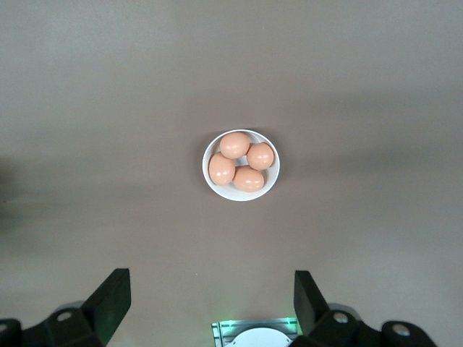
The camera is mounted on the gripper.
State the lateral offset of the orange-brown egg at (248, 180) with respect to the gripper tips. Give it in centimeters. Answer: Maybe 3.7 centimeters right.
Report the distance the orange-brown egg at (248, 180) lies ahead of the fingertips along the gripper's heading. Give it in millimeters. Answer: The orange-brown egg at (248, 180) is 279 millimeters ahead.
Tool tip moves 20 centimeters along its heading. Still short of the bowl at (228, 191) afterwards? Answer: yes
